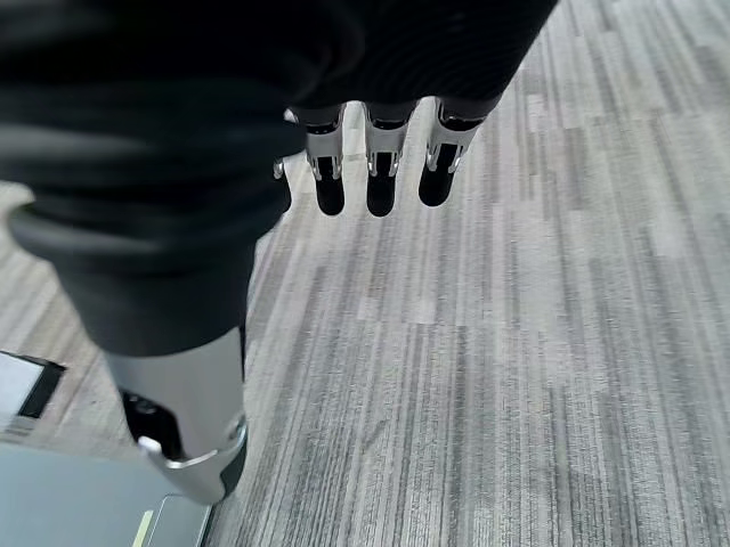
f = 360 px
Prompt: Can you tell how far the spot at <537, 403> is from the camera?
Response: Roughly 19.1 inches from the viewpoint.

Prompt: Can you tell how far the spot at <221, 479> is from the camera?
Response: Roughly 3.4 inches from the viewpoint.

Prompt: Can you tell how far the spot at <285, 468> is from the camera?
Response: Roughly 21.4 inches from the viewpoint.

Prompt: Can you tell how far the spot at <75, 119> is from the camera?
Response: Roughly 1.7 inches from the viewpoint.

Prompt: Can you tell how far the spot at <616, 171> is from the camera?
Response: Roughly 24.7 inches from the viewpoint.

Prompt: Can you tell how far the spot at <718, 362> is from the camera?
Response: Roughly 17.5 inches from the viewpoint.

